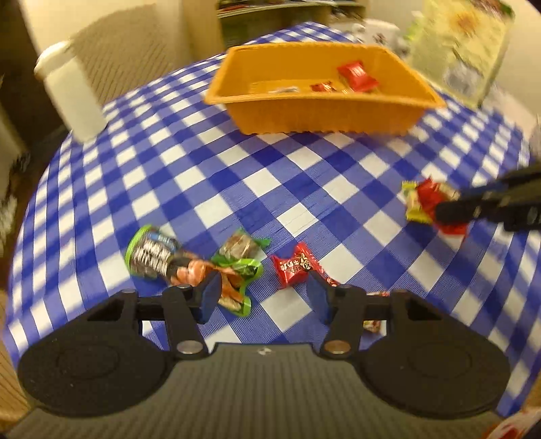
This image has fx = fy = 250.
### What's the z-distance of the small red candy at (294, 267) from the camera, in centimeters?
Roughly 17.4cm.

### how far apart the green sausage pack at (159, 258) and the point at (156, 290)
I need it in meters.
It's about 0.029m.

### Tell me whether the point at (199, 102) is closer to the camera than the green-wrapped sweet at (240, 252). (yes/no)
no

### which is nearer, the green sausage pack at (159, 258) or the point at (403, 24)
That would be the green sausage pack at (159, 258).

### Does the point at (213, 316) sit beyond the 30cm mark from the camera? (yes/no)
no

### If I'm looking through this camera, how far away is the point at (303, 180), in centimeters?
24.6cm, roughly.

